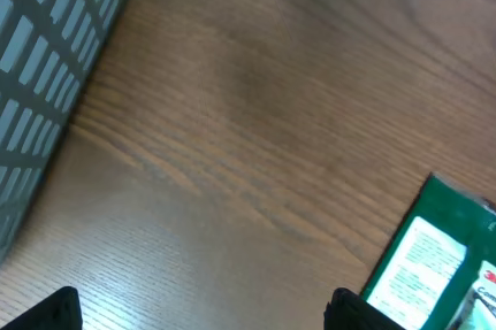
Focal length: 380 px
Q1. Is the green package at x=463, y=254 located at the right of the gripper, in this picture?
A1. yes

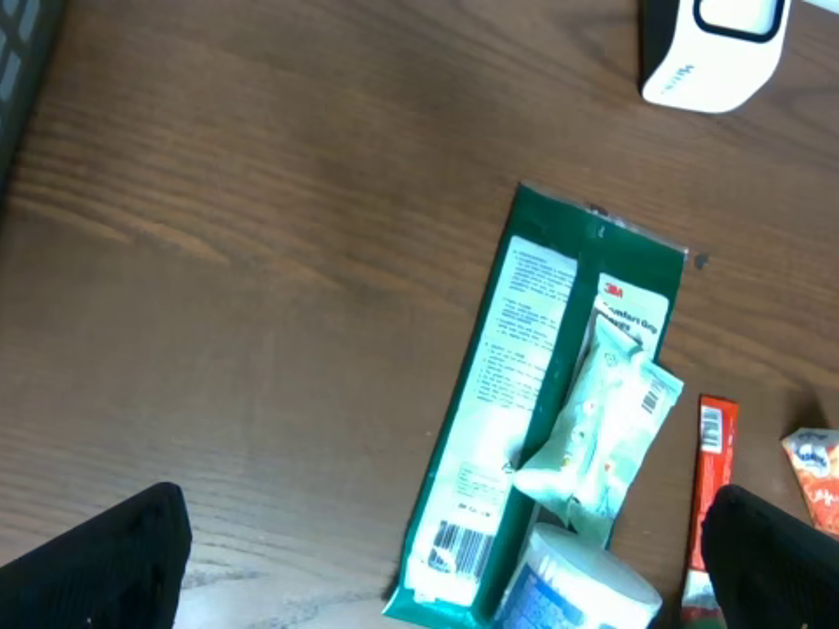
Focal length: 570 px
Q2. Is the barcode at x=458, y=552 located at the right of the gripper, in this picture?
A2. yes

